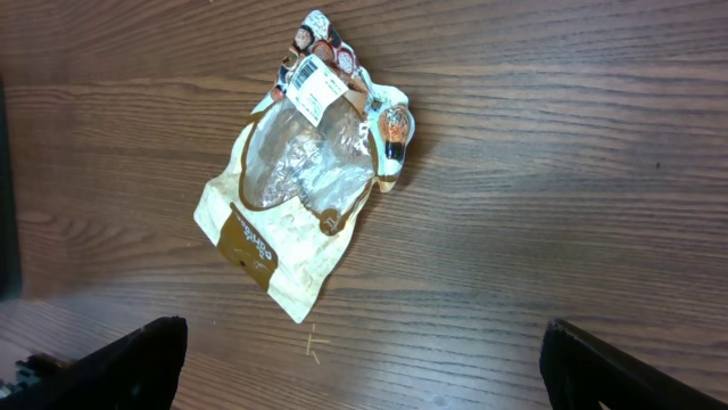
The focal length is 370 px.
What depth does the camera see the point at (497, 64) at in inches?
Its depth is about 10.1 inches.
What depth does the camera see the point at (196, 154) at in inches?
Its depth is about 14.5 inches.
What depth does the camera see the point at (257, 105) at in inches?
Its depth is about 13.2 inches.
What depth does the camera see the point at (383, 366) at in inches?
Its depth is about 12.1 inches.
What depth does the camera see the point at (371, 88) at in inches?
Its depth is about 10.4 inches.
